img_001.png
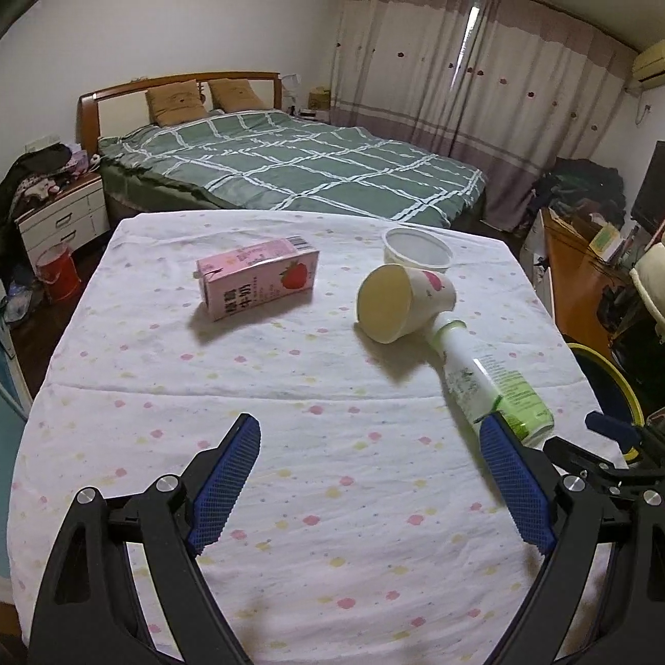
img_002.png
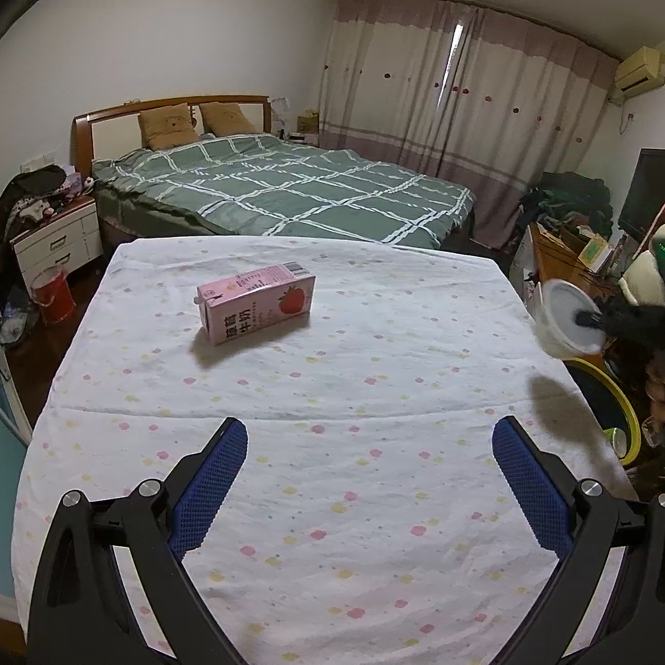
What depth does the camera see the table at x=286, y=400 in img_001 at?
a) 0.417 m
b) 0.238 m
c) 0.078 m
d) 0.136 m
b)

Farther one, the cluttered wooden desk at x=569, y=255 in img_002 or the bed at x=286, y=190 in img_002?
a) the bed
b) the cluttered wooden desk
b)

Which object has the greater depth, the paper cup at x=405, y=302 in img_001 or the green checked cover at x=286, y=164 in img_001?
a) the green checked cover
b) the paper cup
a)

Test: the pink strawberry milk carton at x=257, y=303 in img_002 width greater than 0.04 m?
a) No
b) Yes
b)

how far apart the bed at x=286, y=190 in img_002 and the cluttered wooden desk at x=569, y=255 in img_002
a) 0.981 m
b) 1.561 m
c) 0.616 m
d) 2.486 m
b)

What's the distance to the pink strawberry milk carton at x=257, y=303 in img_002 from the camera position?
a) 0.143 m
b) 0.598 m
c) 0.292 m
c)

